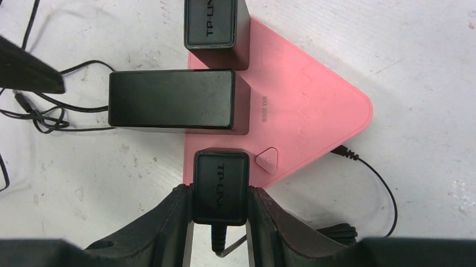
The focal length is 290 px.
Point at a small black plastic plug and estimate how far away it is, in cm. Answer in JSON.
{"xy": [220, 171], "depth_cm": 13.1}
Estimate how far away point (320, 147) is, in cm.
17.1
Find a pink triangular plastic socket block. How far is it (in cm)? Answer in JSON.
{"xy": [317, 111], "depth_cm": 17.1}
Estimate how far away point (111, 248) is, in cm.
6.8
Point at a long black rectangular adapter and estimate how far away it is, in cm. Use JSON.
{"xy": [172, 99], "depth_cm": 14.2}
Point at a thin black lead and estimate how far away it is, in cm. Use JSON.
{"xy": [389, 188], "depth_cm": 20.8}
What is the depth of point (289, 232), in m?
0.08
